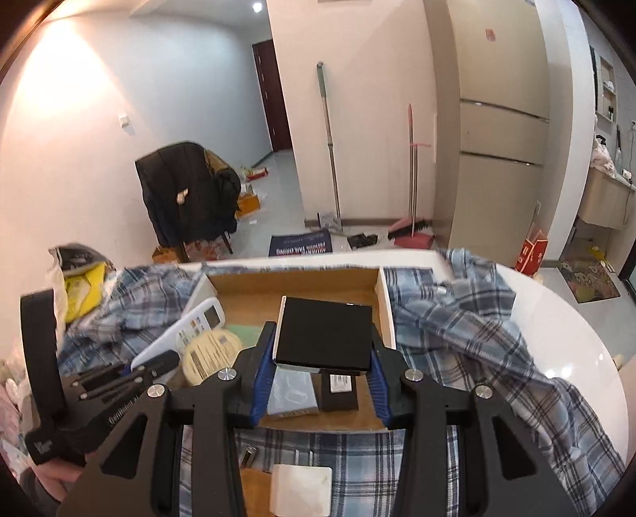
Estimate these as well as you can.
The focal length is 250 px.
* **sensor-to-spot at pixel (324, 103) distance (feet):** 4
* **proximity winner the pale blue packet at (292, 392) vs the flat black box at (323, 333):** flat black box
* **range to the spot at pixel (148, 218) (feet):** 5
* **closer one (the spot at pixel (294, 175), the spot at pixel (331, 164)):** spot at pixel (331, 164)
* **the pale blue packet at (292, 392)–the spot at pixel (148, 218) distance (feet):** 7
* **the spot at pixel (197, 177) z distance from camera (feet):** 4
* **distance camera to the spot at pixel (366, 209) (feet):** 5
